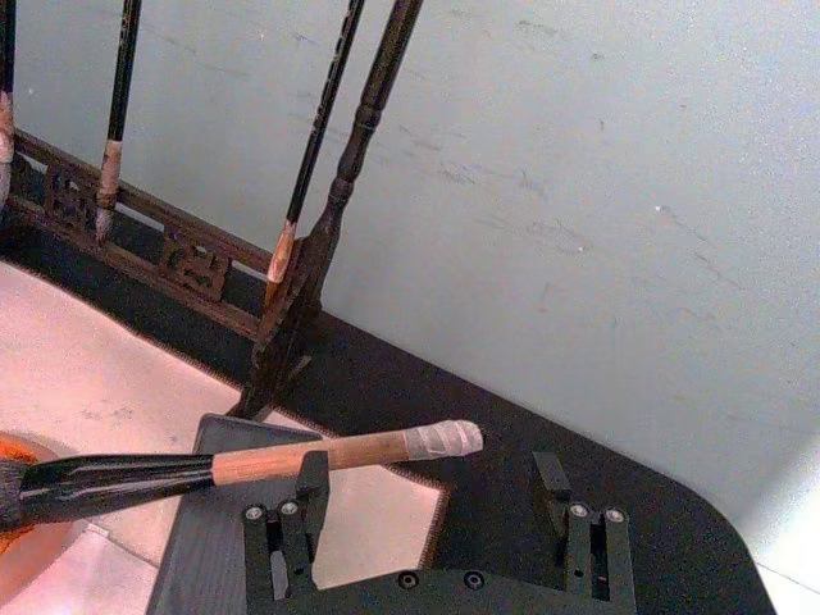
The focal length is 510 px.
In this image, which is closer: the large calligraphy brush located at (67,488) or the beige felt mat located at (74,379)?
large calligraphy brush
